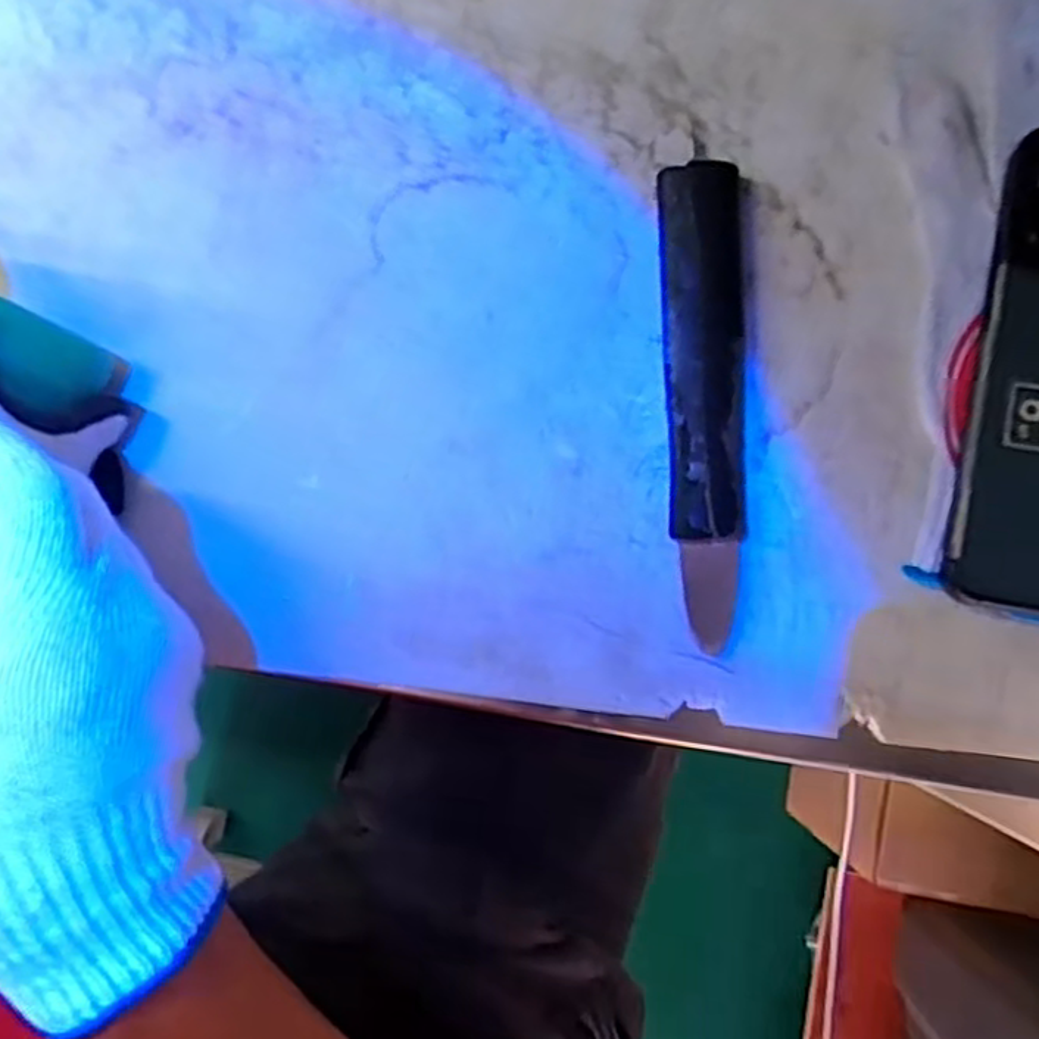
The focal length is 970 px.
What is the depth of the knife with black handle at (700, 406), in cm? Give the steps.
Endpoints: (697, 159), (715, 655)
True size ≈ 17.2 cm
Size in the image = √((715 - 697)² + (655 - 159)²) = 496 px
Distance from the camera = focal length · true size / size in the image = 970 · 17.2 / 496 = 33.6 cm
